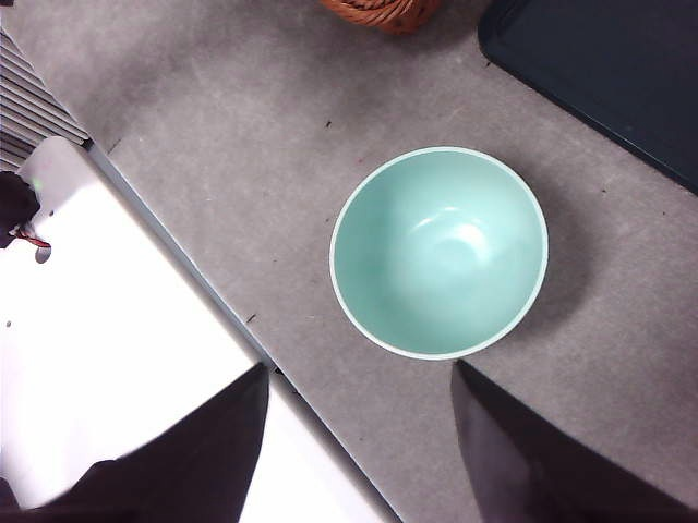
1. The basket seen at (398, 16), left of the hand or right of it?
right
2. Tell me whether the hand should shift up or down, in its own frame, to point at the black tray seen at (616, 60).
up
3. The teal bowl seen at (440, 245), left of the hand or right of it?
right
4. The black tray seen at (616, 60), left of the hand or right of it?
right
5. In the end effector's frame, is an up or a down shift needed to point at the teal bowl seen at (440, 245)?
down
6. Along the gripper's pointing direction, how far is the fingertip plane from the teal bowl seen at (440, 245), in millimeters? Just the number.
199
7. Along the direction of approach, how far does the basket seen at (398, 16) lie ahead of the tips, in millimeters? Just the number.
246
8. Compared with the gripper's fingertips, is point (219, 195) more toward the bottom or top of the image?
top
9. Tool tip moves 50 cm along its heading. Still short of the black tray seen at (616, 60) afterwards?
no
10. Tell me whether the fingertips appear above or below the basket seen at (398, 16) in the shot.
below
